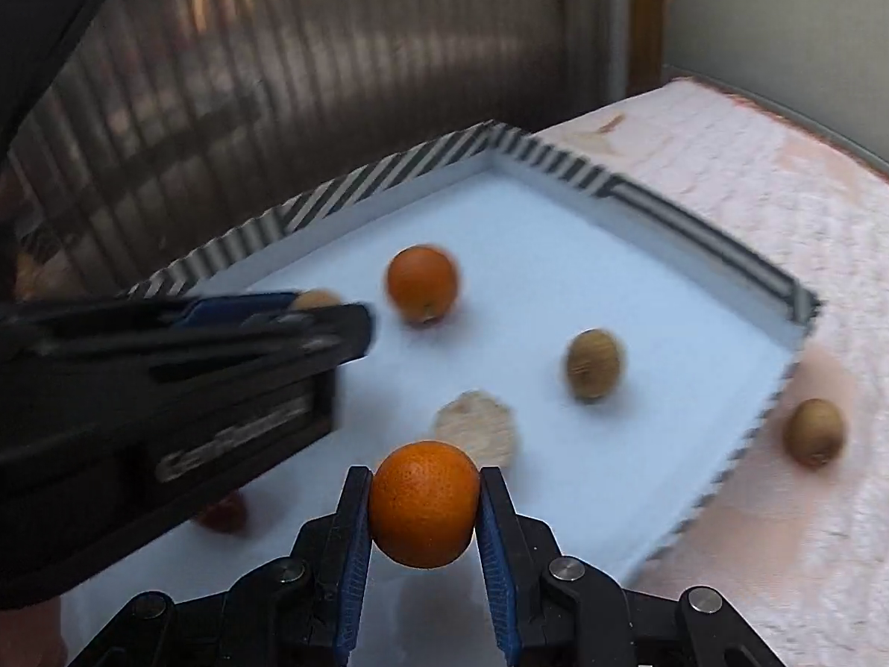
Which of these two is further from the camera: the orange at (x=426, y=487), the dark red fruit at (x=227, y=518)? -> The dark red fruit
